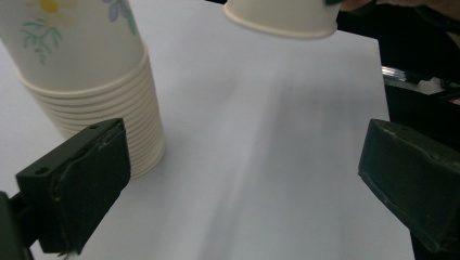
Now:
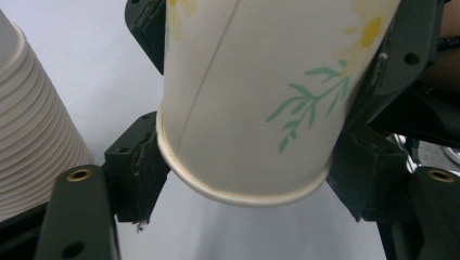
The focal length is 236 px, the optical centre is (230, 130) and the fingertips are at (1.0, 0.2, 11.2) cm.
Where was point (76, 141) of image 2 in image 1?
[154, 133]
